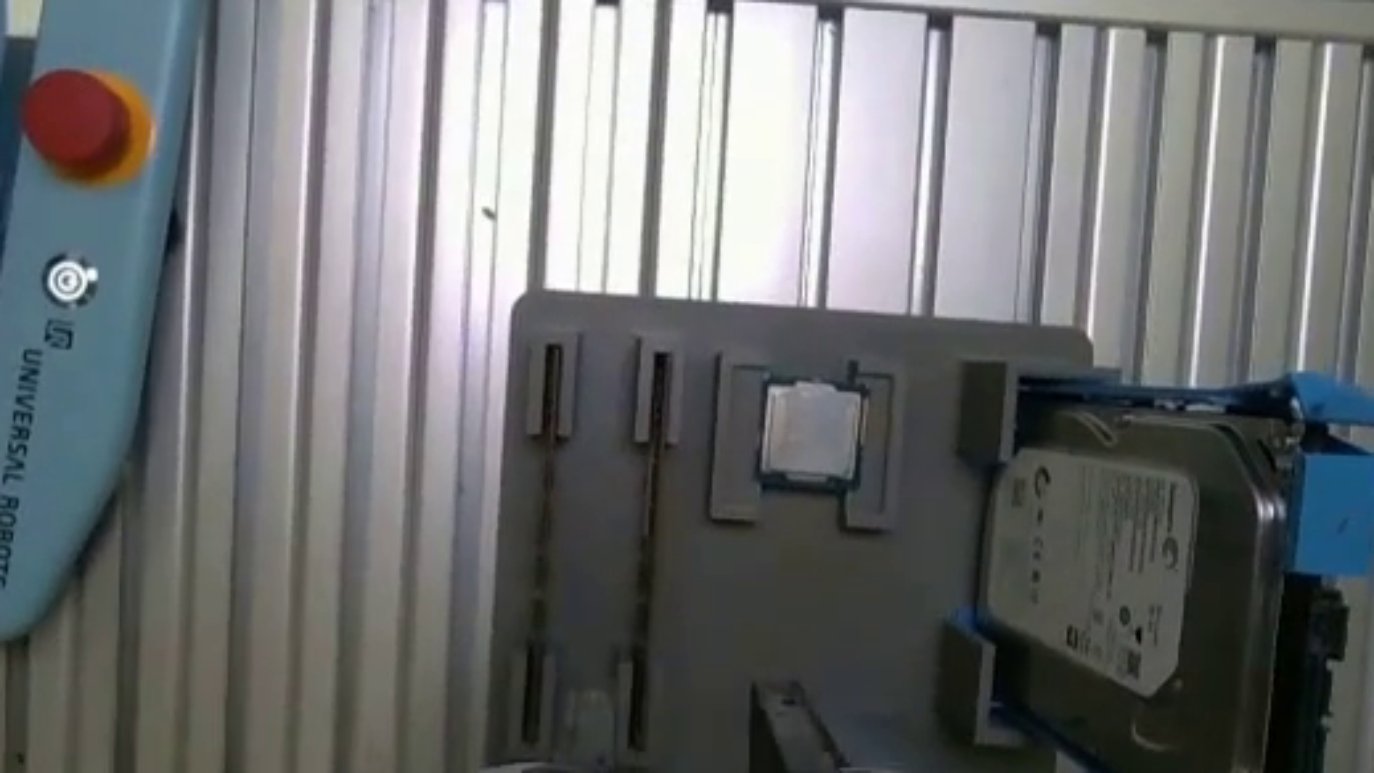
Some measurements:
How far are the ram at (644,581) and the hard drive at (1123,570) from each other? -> roughly 6.0 in
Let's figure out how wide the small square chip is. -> roughly 1.3 in
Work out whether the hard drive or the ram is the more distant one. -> the ram
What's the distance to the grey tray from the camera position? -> roughly 14.5 in
